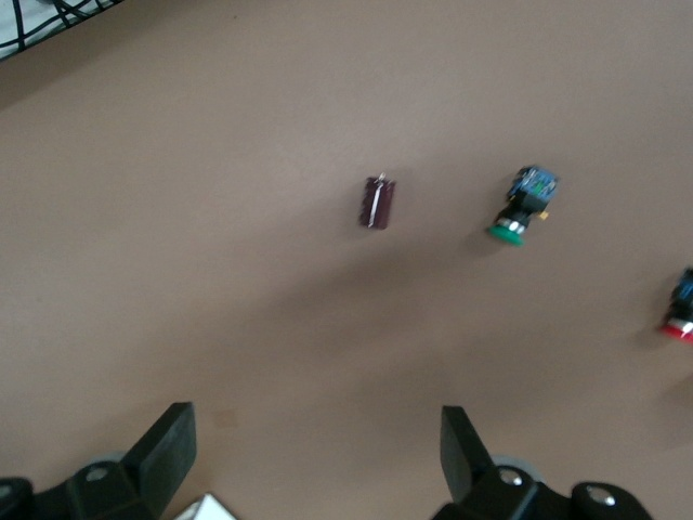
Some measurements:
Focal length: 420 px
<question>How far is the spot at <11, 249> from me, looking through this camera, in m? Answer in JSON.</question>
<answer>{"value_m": 0.474}</answer>
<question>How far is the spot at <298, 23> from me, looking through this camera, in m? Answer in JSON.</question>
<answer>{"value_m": 0.420}</answer>
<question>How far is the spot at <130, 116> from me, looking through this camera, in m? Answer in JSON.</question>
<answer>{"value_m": 0.442}</answer>
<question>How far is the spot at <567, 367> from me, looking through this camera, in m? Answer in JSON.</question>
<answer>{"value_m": 0.486}</answer>
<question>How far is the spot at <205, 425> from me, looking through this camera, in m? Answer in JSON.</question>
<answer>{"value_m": 0.512}</answer>
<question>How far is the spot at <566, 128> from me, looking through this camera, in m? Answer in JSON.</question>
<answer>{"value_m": 0.434}</answer>
